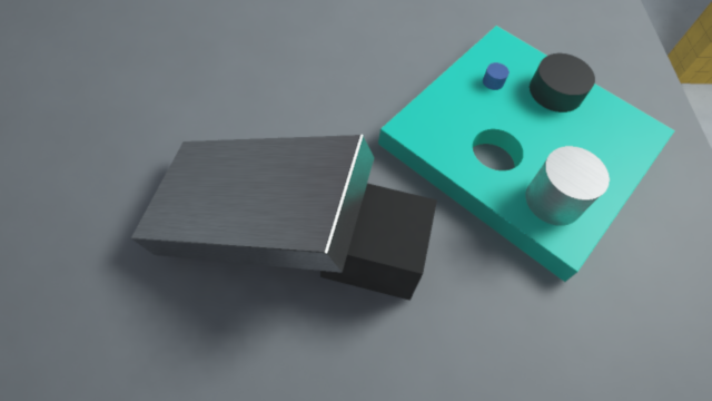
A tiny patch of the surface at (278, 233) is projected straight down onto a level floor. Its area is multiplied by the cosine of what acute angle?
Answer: ~23 deg
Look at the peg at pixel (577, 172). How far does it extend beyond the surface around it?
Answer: ~35 millimeters
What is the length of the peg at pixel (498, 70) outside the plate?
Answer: ~12 millimeters
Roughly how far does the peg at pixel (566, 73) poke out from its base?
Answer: ~20 millimeters
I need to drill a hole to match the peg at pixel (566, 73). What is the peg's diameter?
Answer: ~42 millimeters
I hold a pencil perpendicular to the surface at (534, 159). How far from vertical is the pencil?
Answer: ~0 deg
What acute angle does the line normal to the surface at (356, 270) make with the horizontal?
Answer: ~0 deg
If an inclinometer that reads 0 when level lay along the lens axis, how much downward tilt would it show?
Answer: ~60 deg
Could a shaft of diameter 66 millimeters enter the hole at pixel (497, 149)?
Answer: no
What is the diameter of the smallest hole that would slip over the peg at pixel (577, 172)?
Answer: ~39 millimeters
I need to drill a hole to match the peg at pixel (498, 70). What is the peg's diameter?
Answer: ~17 millimeters
